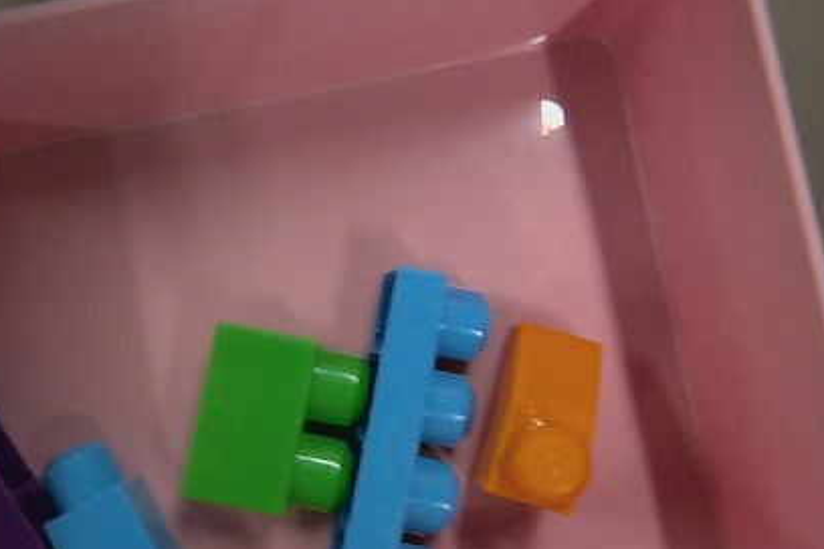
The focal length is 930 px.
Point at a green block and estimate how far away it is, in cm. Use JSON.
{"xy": [271, 382], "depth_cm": 32.9}
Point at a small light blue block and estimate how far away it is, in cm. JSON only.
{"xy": [114, 543], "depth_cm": 32.6}
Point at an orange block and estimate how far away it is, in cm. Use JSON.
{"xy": [536, 449], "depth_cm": 30.8}
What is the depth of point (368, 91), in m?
0.375
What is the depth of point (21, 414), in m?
0.363
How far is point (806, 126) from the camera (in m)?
0.372
